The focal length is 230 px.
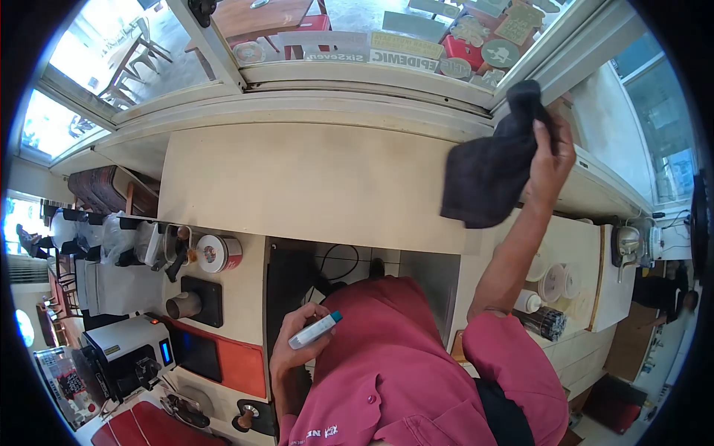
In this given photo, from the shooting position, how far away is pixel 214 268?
0.454 meters

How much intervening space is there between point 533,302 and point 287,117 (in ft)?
2.402

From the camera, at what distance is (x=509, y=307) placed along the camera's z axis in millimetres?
322

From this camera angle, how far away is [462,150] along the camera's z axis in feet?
1.205

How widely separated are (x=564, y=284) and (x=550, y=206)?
0.492 m

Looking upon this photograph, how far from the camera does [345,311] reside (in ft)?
1.612

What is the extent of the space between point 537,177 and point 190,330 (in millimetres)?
878

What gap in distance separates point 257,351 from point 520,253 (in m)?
0.666

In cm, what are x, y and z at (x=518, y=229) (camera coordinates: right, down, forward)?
(24.2, 0.2, 28.3)

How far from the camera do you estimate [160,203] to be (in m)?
0.435

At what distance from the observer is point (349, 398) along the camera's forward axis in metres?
0.231

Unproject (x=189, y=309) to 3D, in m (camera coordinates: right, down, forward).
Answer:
(-0.440, 0.216, 0.458)

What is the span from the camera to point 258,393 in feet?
1.720

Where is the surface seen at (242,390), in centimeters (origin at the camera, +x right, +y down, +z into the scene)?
(-35.9, 51.0, 51.8)

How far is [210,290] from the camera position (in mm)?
532

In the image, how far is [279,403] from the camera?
0.307m

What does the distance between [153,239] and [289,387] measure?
460 mm
